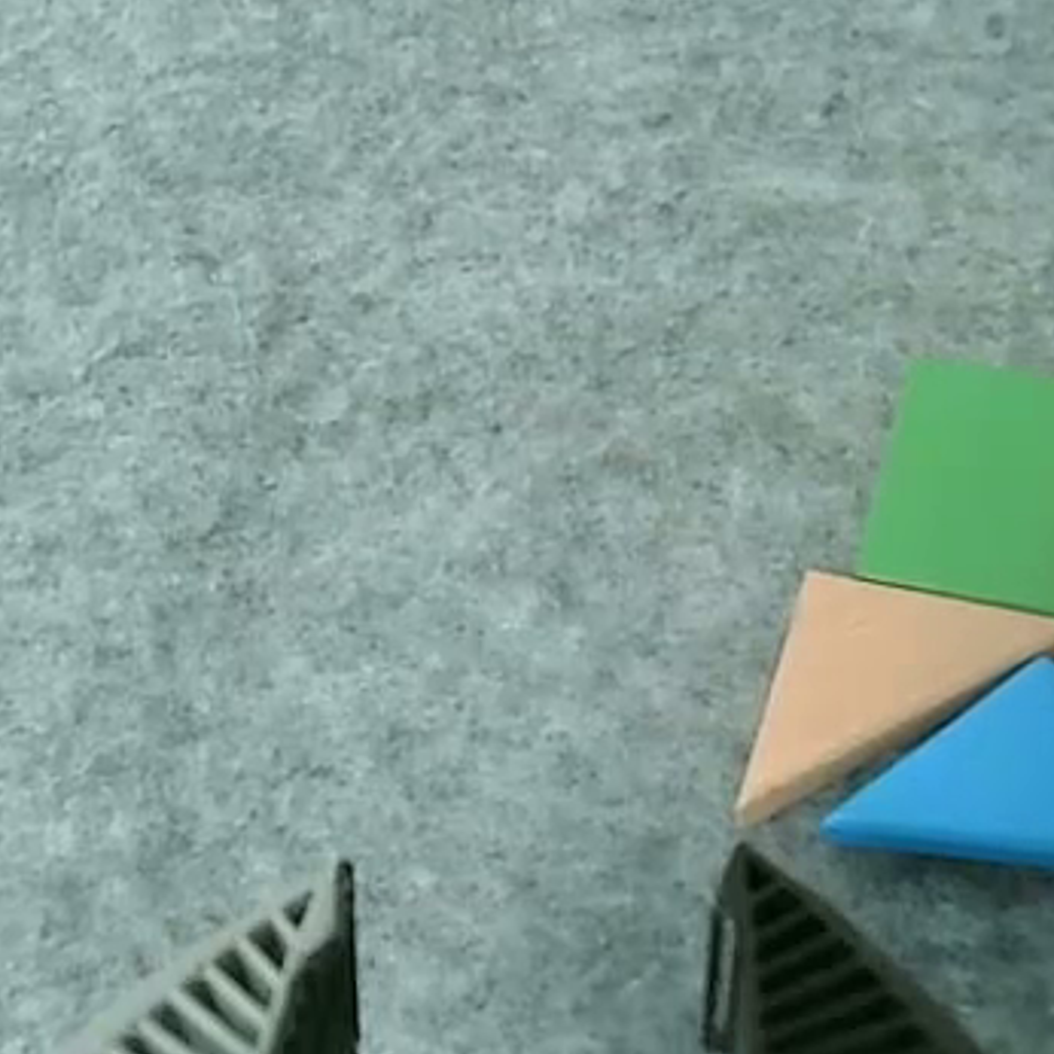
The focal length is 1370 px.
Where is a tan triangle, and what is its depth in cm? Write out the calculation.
Position in the image: (881, 683)
Edge pixels: (825, 573), (916, 735)
Size in pixels = √((916 − 825)² + (735 − 573)²) = 186 px
Physical size ≈ 2.2 cm
Distance from the camera = focal length × physical size ÷ size in pixels = 1370 × 2.2 ÷ 186 = 16.2 cm
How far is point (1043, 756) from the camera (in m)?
0.150
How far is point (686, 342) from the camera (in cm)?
19.7
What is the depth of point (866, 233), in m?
0.198
